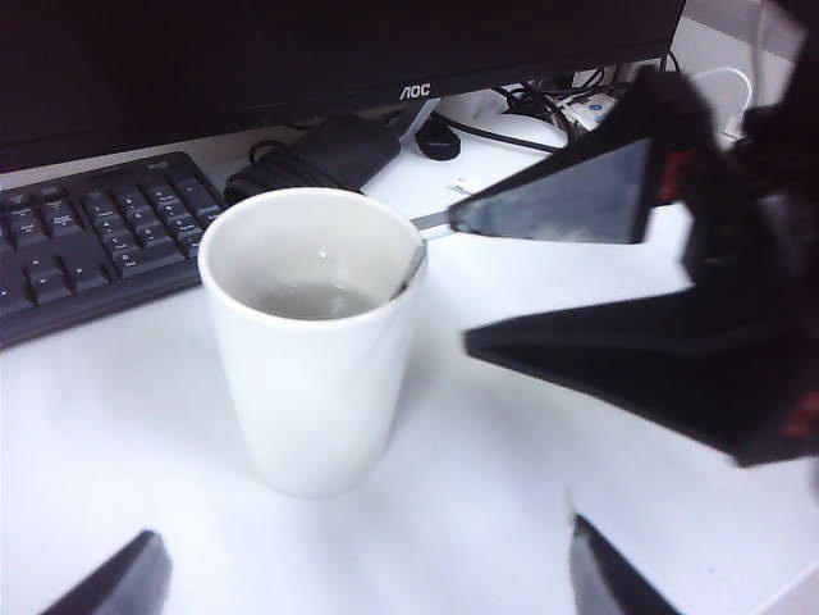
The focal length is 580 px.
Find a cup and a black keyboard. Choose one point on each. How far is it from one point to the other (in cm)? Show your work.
Cup: pixel (302, 265), depth ≈ 25.7 cm
Black keyboard: pixel (97, 242), depth ≈ 34.0 cm
Gap in the image plane ≈ 13.7 cm
Depth gap = 34.0 − 25.7 = 8.3 cm
Straight-line distance = √(gap in the image plane² + depth gap²) = √(13.7² + 8.3²) = 16.0 cm
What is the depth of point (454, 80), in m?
0.421
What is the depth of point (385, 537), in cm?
26.2
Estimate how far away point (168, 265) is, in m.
0.340
